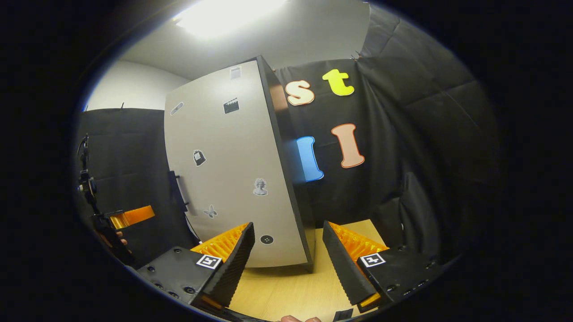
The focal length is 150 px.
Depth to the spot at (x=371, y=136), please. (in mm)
793mm
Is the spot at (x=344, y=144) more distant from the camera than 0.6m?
Yes
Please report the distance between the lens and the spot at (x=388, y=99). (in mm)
597mm
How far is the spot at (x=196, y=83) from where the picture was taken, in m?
0.303m
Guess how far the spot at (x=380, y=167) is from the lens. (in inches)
30.2in
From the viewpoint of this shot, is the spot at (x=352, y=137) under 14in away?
No
